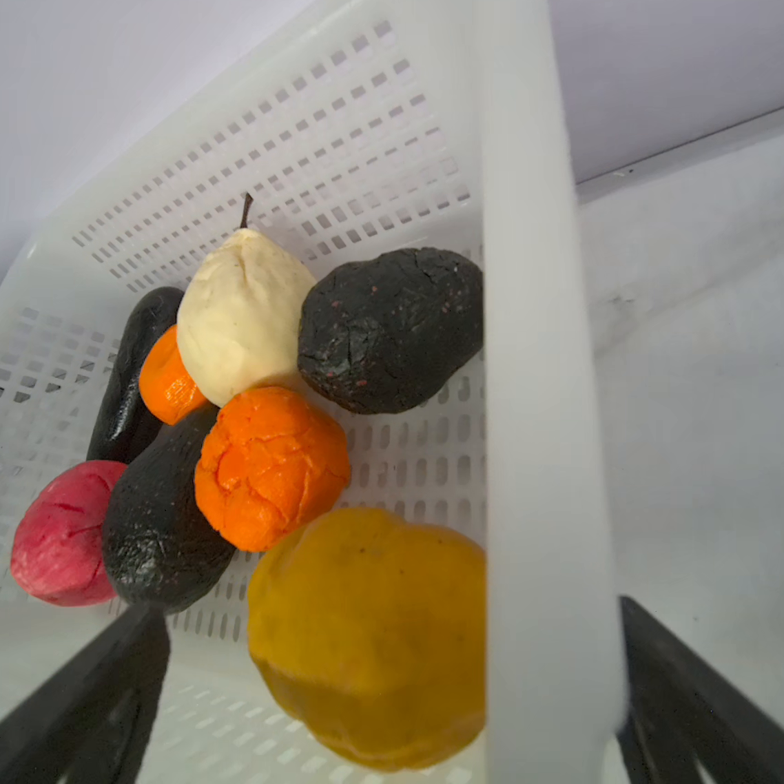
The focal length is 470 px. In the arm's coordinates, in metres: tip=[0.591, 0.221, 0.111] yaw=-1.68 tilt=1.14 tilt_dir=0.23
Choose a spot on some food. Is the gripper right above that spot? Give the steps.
Food: at (275, 469)
Going straight down, the gripper lands at: (440, 629)
Gap right in the picture ~ -0.069 m
Gap up in the picture ~ 0.054 m
Picture right, in the arm's axes = (cos(yaw), sin(yaw)) = (cos(-1.68), sin(-1.68)) = (-0.109, -0.994)
Picture up, in the arm's axes = (-sin(yaw), cos(yaw)) = (0.994, -0.109)
Move = gap right * picture right + gap up * picture up = -0.069 * (-0.109, -0.994) + 0.054 * (0.994, -0.109) = (0.061, 0.063) m
Target = tip + move = (0.591, 0.221) + (0.061, 0.063) = (0.652, 0.284) m
Distance to move = sqrt(0.061**2 + 0.063**2) = 0.088 m
Lined up (within 0.02 m)? 0.088 >= 0.02, so no
